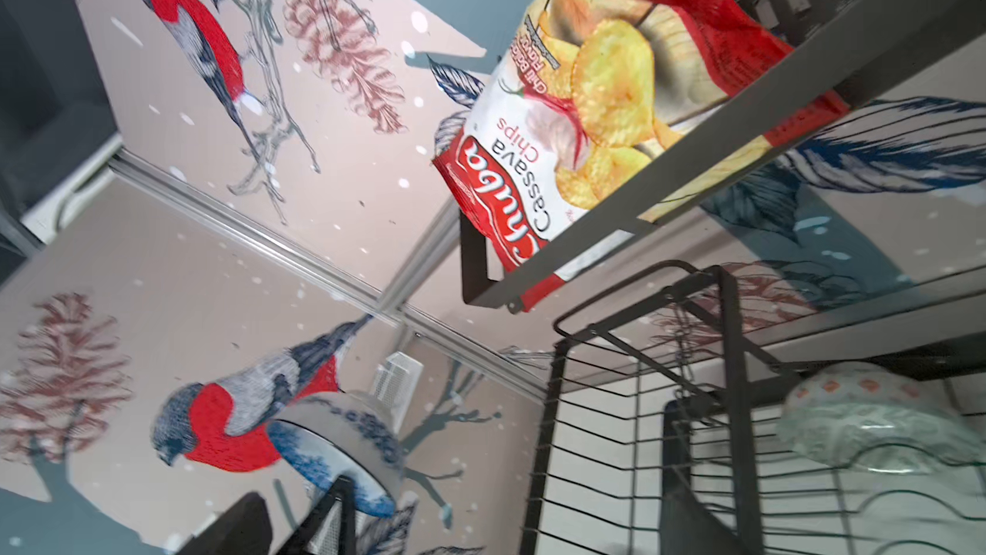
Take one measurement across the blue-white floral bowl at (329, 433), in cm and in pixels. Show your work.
Real span ≈ 9.8 cm
Opposite edges: (298, 400), (399, 492)
Span in the image = √((399 - 298)² + (492 - 400)²) = 137 px
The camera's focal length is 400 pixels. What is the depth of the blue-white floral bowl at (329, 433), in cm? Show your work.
Distance = focal length × real span / span in the image = 400 × 9.8 / 137 = 28.6 cm
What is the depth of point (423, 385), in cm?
83.2
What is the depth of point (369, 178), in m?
0.582
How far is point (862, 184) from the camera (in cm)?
36.9
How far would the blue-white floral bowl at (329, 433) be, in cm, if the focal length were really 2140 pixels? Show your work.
Distance = focal length × real span / span in the image = 2140 × 9.8 / 137 = 153.1 cm
